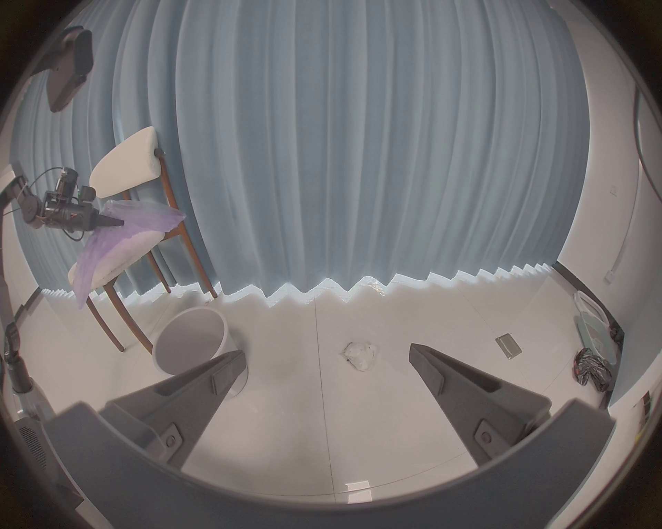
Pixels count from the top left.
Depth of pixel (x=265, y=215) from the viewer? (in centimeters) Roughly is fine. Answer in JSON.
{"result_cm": 65}
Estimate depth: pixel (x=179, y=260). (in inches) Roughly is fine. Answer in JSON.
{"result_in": 30}
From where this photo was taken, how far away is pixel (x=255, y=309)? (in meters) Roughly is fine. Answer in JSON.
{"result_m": 0.76}
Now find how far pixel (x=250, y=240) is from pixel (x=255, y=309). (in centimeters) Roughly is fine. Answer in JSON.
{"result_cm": 32}
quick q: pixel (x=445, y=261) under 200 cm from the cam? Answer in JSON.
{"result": true}
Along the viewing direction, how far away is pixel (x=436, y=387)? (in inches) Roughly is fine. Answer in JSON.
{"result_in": 3}
